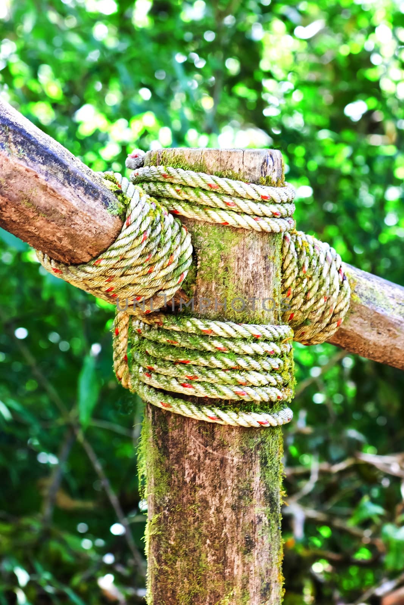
### Tell me if the green leaf at (87, 390) is farther away than the rope at (199, 340).
1) Yes 2) No
1

### Where along the depth axis is pixel (250, 380), counting from the camera?
1) 959 mm 2) 455 mm 3) 661 mm
3

### How far off is pixel (92, 244) from whoever took this picture?
1) 936 mm 2) 615 mm
2

### Is pixel (70, 166) less than 900 mm out from the lens?
1) No 2) Yes
2

### Report the depth value at pixel (58, 160).
1) 275 mm 2) 589 mm
2

